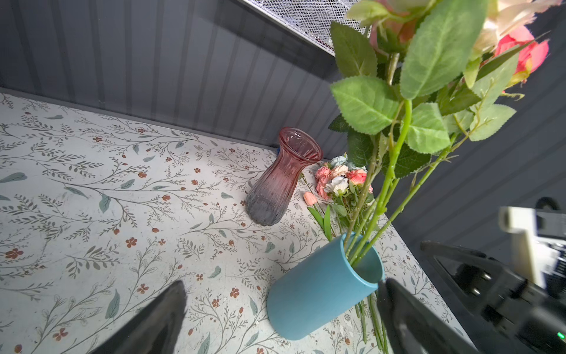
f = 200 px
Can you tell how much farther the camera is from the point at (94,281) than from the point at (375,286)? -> 2.0 in
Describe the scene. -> A surface covered with a white, floral-patterned cloth holds a light blue vase with leafy flower stems and an empty pinkish glass vase. More pink and white flowers lie behind them. Dark grey panels form the background, and blurry dark gripper parts show at the bottom edge.
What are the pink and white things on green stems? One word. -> Flowers
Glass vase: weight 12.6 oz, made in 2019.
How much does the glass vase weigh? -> 12.6 oz
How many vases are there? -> There are two vases.
